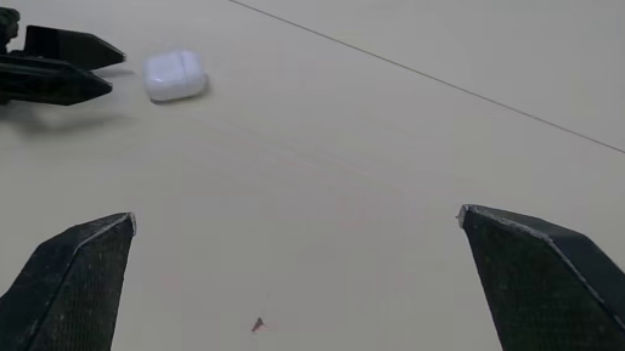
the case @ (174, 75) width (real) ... 4.4 centimetres
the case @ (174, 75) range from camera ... 34.4 centimetres
